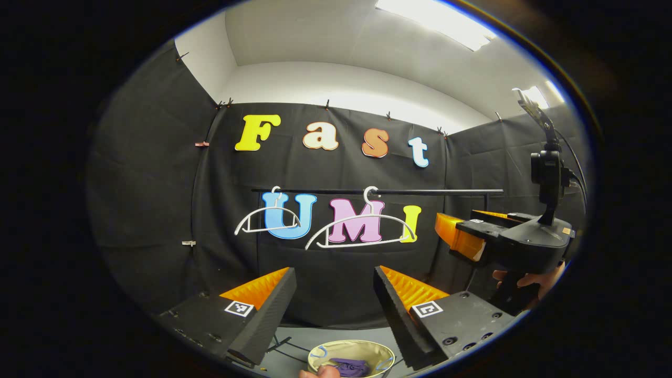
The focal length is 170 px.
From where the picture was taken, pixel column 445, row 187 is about 117.1 centimetres away.
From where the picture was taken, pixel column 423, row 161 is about 116.6 centimetres away.
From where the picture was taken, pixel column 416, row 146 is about 117.0 centimetres away.
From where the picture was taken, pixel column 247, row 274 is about 85.7 centimetres away.
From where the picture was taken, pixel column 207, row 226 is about 81.5 centimetres away.
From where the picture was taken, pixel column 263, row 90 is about 126.9 centimetres away.
